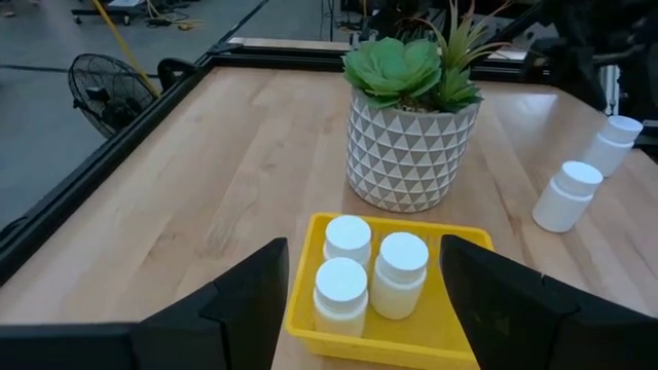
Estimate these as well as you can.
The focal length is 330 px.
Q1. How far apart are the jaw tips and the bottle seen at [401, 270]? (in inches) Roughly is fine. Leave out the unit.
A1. 5

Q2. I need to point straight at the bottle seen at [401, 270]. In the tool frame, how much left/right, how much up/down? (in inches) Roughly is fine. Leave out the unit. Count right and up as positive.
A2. [2, -3]

